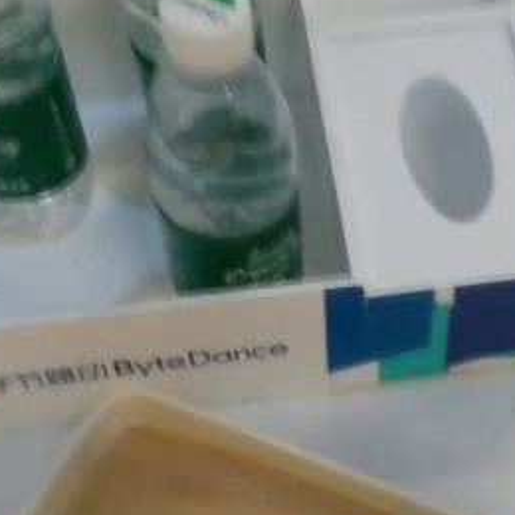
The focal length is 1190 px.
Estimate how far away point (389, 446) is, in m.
0.542
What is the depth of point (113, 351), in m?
0.502
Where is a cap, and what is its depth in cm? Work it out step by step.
Location: (206, 12)
Endpoints: (161, 22), (252, 22)
Size in pixels = 252 - 161 = 91 px
Physical size ≈ 3.1 cm
Depth = focal length · physical size / size in pixels = 1190 · 3.1 / 91 = 40.5 cm
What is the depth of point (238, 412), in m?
0.550
